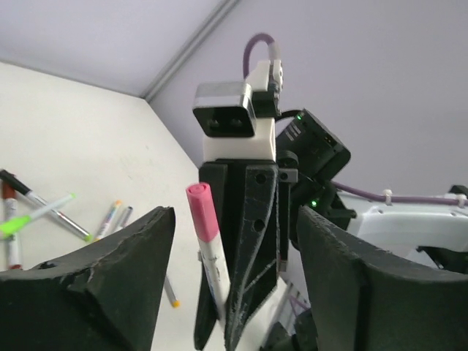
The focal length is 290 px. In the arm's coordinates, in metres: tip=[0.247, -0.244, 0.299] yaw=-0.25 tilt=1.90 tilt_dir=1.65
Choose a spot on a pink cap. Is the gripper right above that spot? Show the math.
Pink cap: at (199, 193)
Going straight down, the gripper lands at: (215, 230)
Gap right in the image ~ -0.023 m
Gap up in the image ~ -0.009 m (measured parallel to the ground, though from here the point appears above the landing spot)
Image right, in the arm's axes = (cos(yaw), sin(yaw)) = (cos(-0.25), sin(-0.25)) = (0.969, -0.247)
Image up, in the arm's axes = (-sin(yaw), cos(yaw)) = (0.247, 0.969)
Move = gap right * image right + gap up * image up = -0.023 * (0.969, -0.247) + (-0.009) * (0.247, 0.969) = (-0.025, -0.003) m
Goal = tip + move = (0.247, -0.244) + (-0.025, -0.003) = (0.222, -0.247) m
Distance to move = sqrt((-0.025)**2 + (-0.003)**2) = 0.025 m
Lined up (within 0.02 m)? 0.025 >= 0.02, so no
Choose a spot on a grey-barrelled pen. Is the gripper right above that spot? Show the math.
Grey-barrelled pen: at (172, 295)
Going straight down, the gripper lands at: (215, 230)
Gap right in the image ~ 0.120 m (measured parallel to the ground, though from here the point appears left of the landing spot)
Gap up in the image ~ 0.209 m (measured parallel to the ground, though from here the point appears below the landing spot)
Image right, in the arm's axes = (cos(yaw), sin(yaw)) = (cos(-0.25), sin(-0.25)) = (0.969, -0.247)
Image up, in the arm's axes = (-sin(yaw), cos(yaw)) = (0.247, 0.969)
Move = gap right * image right + gap up * image up = 0.120 * (0.969, -0.247) + 0.209 * (0.247, 0.969) = (0.168, 0.173) m
Goal = tip + move = (0.247, -0.244) + (0.168, 0.173) = (0.415, -0.071) m
Distance to move = sqrt(0.168**2 + 0.173**2) = 0.241 m
Lined up (within 0.02 m)? 0.241 >= 0.02, so no
